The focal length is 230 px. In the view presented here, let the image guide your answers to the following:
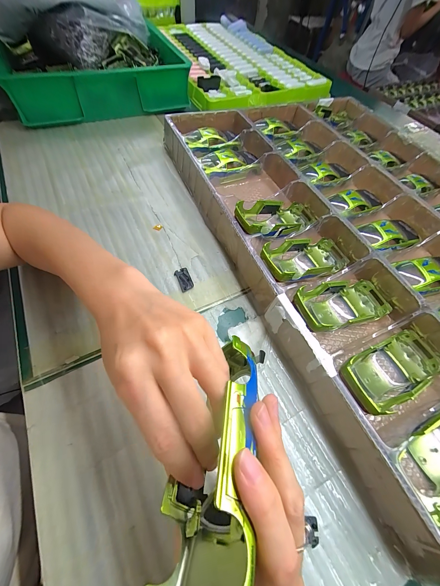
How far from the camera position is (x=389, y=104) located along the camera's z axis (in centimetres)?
123.7

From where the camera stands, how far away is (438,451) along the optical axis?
21.6cm

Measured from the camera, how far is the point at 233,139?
0.428 meters

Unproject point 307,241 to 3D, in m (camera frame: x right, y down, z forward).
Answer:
(0.119, -0.070, 0.308)

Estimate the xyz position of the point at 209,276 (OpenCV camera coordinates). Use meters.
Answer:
(-0.014, -0.022, 0.310)

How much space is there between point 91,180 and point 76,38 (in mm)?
364

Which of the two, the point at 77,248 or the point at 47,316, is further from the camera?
the point at 47,316

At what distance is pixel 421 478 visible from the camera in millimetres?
207

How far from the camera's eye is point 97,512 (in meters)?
0.184

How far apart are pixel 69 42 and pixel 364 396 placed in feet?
2.682

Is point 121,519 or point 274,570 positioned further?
point 121,519

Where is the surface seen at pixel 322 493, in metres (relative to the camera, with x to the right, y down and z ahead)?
(0.090, 0.176, 0.199)

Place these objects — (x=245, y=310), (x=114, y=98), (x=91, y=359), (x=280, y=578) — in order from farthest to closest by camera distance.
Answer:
1. (x=114, y=98)
2. (x=245, y=310)
3. (x=91, y=359)
4. (x=280, y=578)

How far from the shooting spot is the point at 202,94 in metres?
0.571

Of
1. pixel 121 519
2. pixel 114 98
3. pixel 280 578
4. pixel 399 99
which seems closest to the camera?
pixel 280 578

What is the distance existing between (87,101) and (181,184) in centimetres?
29.1

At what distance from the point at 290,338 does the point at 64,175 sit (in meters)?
0.447

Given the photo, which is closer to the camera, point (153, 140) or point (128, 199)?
point (128, 199)

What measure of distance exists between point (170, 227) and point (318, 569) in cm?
38.9

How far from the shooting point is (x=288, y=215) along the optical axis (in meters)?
0.370

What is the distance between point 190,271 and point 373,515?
0.300m

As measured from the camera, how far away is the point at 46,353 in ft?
0.799

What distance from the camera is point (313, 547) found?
18.0 cm
